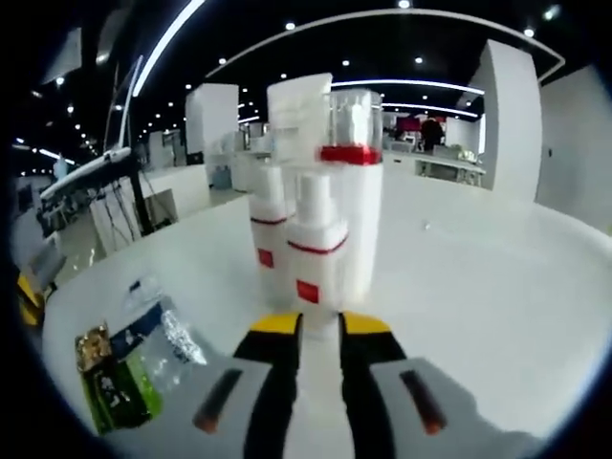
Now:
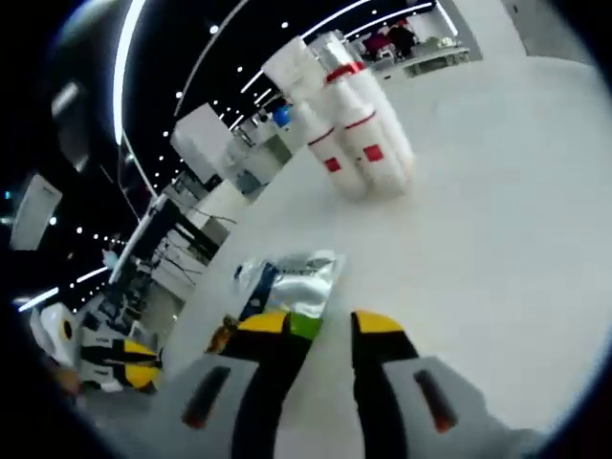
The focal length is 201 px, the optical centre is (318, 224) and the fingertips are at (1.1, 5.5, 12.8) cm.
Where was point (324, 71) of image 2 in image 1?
[327, 135]
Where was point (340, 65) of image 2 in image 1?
[350, 143]
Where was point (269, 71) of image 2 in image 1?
[271, 98]
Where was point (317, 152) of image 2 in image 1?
[256, 234]
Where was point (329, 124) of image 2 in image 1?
[289, 209]
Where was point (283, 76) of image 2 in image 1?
[280, 114]
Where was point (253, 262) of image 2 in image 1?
[152, 288]
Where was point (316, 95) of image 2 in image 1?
[303, 161]
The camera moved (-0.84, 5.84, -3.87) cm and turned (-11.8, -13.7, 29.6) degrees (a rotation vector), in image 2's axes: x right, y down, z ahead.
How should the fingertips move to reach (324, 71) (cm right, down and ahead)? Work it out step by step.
Same point in image 1: (327, 135)
Lens distortion: too large to triangulate
Depth ≈ 14.9 cm
Right of the camera ≈ 0.6 cm
Down from the camera ≈ -14.5 cm
From the fingertips = (right, down, depth) − fingertips = (0.6, -14.5, 14.9) − (1.1, 5.5, 12.8) = (-0.5, -20.0, 2.1) cm
Would closing now pinch that exact spot? no
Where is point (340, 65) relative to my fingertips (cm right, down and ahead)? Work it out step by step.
Same point in image 1: (350, 143)
Lens distortion: too large to triangulate
Depth ≈ 13.4 cm
Right of the camera ≈ 2.0 cm
Down from the camera ≈ -13.9 cm
From the fingertips = (right, down, depth) − fingertips = (2.0, -13.9, 13.4) − (1.1, 5.5, 12.8) = (0.9, -19.4, 0.6) cm
Would closing now pinch that exact spot? no
